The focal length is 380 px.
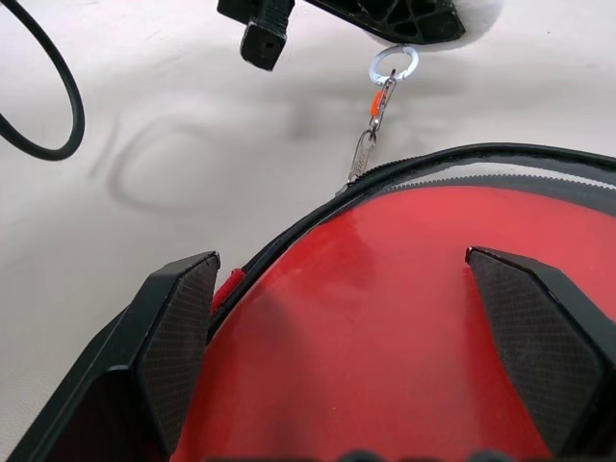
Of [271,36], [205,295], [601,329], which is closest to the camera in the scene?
[601,329]

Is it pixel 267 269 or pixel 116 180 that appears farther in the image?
pixel 116 180

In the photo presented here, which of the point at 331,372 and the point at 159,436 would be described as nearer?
the point at 159,436

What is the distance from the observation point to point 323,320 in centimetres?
10.0

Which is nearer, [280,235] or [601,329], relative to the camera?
[601,329]

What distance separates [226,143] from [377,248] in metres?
0.099

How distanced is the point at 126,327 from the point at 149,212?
3.98 inches

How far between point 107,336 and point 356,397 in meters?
0.056

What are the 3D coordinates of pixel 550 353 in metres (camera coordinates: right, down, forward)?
(0.045, 0.023, 0.069)

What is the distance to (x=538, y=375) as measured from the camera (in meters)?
0.072

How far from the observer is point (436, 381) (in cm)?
8.8

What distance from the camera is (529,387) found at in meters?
0.075

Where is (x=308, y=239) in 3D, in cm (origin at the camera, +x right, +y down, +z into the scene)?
(0.2, 0.3, 11.7)

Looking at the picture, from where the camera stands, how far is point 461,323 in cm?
9.6

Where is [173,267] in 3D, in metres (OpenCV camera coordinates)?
(-0.029, 0.008, 0.084)

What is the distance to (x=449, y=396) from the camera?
3.39 inches

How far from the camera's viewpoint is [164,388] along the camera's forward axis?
0.065 metres

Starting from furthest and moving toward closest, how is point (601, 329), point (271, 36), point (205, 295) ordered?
1. point (271, 36)
2. point (205, 295)
3. point (601, 329)

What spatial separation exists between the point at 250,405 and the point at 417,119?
0.134 metres

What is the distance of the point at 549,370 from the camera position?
2.74 inches

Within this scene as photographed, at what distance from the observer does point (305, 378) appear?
0.295ft
